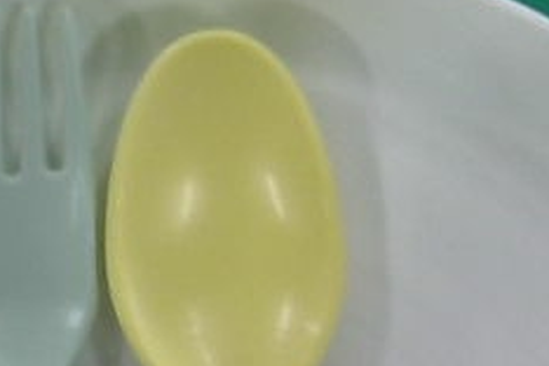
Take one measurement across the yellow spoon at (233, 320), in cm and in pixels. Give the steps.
Actual size: about 3.0 cm
Opposite edges: (118, 320), (336, 320)
Apparent size = 336 - 118 = 218 px
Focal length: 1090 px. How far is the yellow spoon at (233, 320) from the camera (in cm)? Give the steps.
Depth = focal length * actual size / apparent size = 1090 * 3.0 / 218 = 15.0 cm
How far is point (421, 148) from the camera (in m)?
0.158
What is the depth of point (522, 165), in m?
0.157
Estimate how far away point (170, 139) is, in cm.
15.3
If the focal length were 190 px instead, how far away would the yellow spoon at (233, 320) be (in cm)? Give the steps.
Depth = focal length * actual size / apparent size = 190 * 3.0 / 218 = 2.6 cm
